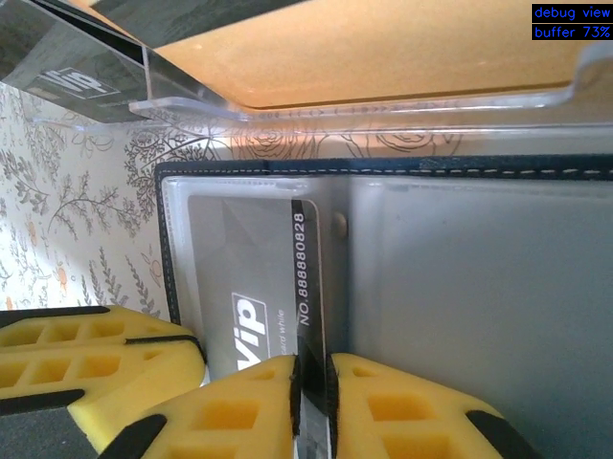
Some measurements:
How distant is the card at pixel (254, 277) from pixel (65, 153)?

0.173 meters

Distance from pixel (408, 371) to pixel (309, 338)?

0.023 meters

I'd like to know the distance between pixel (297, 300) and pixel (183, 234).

0.051 meters

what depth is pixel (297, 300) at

0.089 meters

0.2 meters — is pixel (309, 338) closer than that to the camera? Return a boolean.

True

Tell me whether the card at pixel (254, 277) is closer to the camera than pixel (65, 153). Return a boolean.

True

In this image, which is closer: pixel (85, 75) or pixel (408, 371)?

Pixel (408, 371)

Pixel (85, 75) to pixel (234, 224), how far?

0.064 meters

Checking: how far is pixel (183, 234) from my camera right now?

0.120 meters

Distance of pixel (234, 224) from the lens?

0.101 meters

